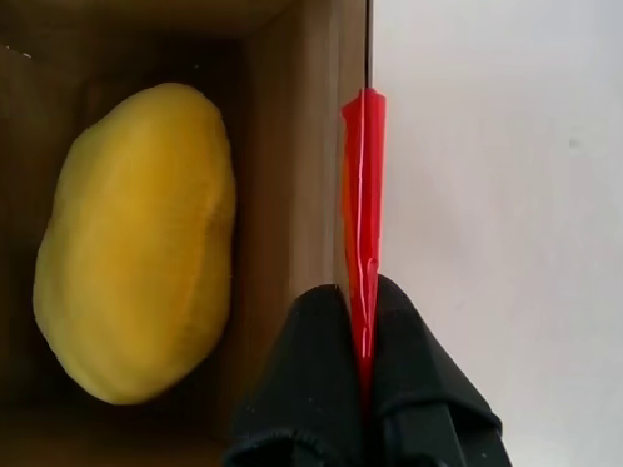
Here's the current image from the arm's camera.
Depth-wise, point 315,98 exceeds point 358,244 by 5.7 cm.
Depth-wise, point 158,284 exceeds point 367,194 by 6.0 cm.
The estimated depth of point 169,95 from the camera is 14.2 cm.
The depth of point 305,222 is 12.5 cm.
From the lens, point 170,177 is about 13.3 cm away.
